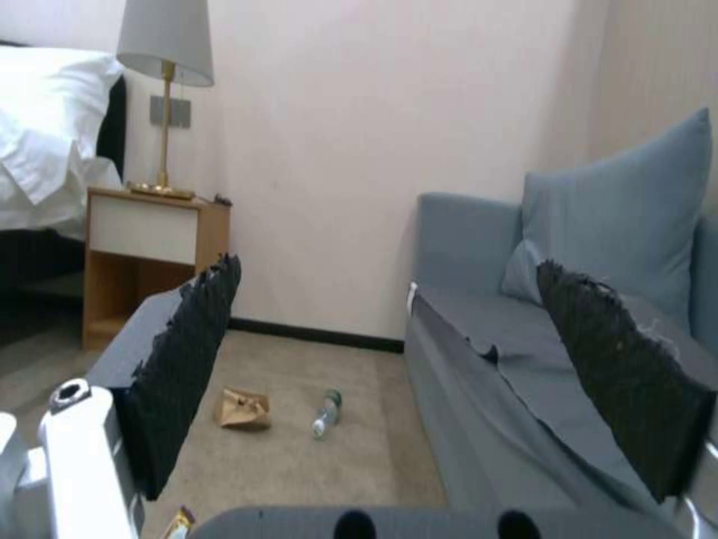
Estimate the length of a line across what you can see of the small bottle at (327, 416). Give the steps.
Real span ≈ 14.3 cm
Edge pixels: (318, 438), (339, 391)
Apparent span = √((339 - 318)² + (438 - 391)²) = 51 px
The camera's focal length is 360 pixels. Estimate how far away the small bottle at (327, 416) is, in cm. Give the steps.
Depth = focal length × real span / apparent span = 360 × 14.3 / 51 = 100.9 cm
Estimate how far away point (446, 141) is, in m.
1.65
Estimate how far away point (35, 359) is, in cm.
115.6
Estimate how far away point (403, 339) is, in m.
1.72
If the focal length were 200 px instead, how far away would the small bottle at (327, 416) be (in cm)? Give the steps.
Depth = focal length × real span / apparent span = 200 × 14.3 / 51 = 56.1 cm
